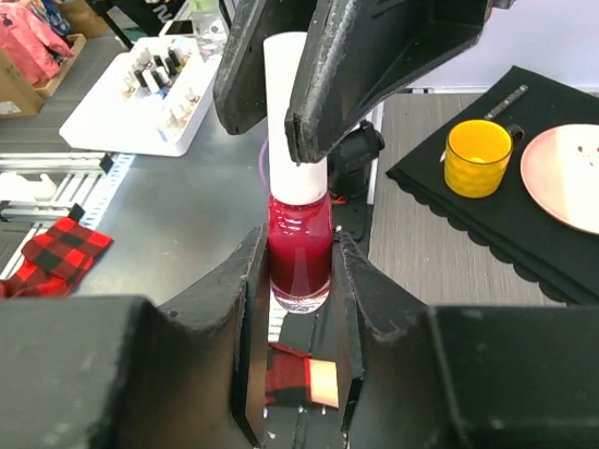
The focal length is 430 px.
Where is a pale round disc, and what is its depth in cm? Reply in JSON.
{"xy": [591, 176], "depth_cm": 62.2}
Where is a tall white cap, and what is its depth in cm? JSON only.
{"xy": [300, 184], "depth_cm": 11.7}
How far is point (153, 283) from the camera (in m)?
0.637
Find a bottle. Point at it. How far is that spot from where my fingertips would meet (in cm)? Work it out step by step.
Where the fingertips would meet: at (304, 238), depth ≈ 14.9 cm
Bottle: at (300, 217), depth ≈ 12.1 cm
Forward = object depth - fingertip depth = 12.1 - 14.9 = -2.8 cm
Right of the fingertips ≈ -0.1 cm
Down from the fingertips ≈ -0.9 cm
Total distance = √(forward² + right² + down²) = √((-2.8)² + (-0.1)² + (-0.9)²) = 2.9 cm
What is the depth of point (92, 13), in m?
2.652
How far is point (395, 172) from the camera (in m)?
0.689
